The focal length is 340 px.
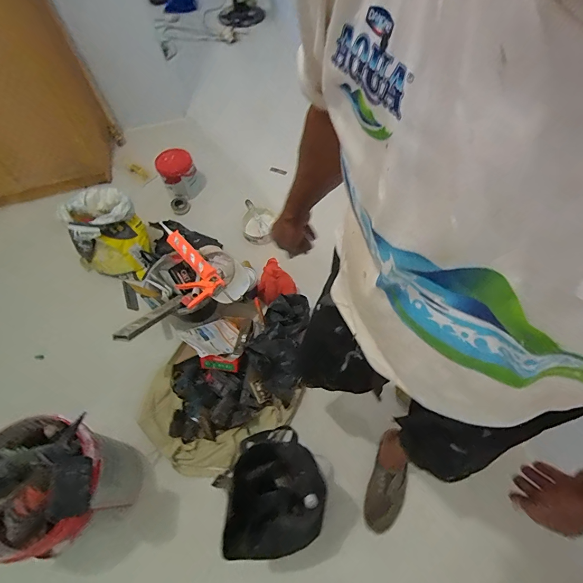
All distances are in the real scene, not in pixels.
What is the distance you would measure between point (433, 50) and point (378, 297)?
0.593 ft

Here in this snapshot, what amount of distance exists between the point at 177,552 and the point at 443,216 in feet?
4.386

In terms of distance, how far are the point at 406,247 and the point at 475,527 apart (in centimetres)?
122.8

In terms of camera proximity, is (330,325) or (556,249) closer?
(556,249)

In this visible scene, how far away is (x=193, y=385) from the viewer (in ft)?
3.885

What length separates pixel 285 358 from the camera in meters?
1.261

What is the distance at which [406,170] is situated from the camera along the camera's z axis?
0.195m

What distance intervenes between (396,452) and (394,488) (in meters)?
0.117

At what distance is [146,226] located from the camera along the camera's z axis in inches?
58.97

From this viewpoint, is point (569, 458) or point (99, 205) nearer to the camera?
point (569, 458)

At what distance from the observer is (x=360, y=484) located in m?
1.114

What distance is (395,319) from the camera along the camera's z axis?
0.981 feet

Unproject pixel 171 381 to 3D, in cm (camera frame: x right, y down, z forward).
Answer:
(-43.0, 32.1, 122.4)

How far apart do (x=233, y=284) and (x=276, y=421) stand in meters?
0.526

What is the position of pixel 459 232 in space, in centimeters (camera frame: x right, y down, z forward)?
(9.6, -3.4, 19.5)

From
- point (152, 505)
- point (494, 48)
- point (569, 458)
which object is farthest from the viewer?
point (152, 505)

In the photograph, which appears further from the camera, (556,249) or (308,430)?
(308,430)

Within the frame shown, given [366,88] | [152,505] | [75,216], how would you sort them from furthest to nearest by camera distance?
[75,216]
[152,505]
[366,88]

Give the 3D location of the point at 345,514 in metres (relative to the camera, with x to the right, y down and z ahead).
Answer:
(0.168, 0.697, 1.067)

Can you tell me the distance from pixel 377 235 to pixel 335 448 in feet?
3.667

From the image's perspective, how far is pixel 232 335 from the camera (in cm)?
131.1

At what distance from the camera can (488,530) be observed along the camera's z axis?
1036 mm

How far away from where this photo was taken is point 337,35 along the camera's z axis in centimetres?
19.8
